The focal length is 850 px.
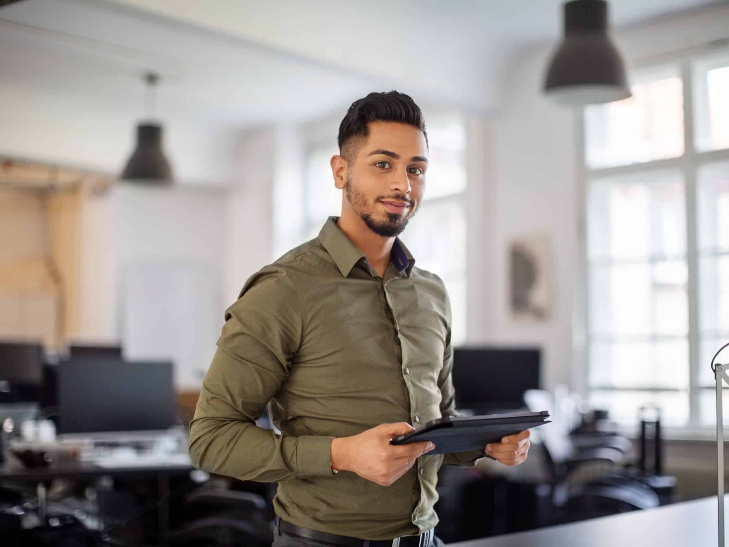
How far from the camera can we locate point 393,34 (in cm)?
588

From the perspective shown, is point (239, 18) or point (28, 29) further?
point (28, 29)

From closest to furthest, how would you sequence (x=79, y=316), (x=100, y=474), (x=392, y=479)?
(x=392, y=479) < (x=100, y=474) < (x=79, y=316)

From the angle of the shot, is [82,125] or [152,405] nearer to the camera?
[152,405]

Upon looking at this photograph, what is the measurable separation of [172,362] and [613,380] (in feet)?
11.6

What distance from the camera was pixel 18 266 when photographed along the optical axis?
33.4ft

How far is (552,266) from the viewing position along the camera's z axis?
670 cm

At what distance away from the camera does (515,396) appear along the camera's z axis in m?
5.59

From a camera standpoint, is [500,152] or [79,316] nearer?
[500,152]

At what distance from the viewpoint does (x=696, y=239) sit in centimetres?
586

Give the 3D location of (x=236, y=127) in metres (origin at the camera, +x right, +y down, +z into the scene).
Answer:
(-1.44, -1.65, 9.56)

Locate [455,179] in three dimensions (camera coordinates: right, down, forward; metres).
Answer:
(0.84, -0.87, 7.83)

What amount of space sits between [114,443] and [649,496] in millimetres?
2820

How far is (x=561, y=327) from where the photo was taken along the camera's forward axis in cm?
661

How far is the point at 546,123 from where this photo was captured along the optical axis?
681 cm

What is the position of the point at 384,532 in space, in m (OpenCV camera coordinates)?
(0.04, 0.50, 1.64)

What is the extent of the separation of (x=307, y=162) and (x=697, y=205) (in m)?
4.69

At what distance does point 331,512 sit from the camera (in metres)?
1.62

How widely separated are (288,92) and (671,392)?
4464 millimetres

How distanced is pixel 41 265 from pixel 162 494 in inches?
280

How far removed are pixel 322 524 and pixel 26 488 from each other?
320 centimetres

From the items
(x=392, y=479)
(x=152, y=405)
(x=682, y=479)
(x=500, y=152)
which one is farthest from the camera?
(x=500, y=152)

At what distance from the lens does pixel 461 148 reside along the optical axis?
7.77 meters
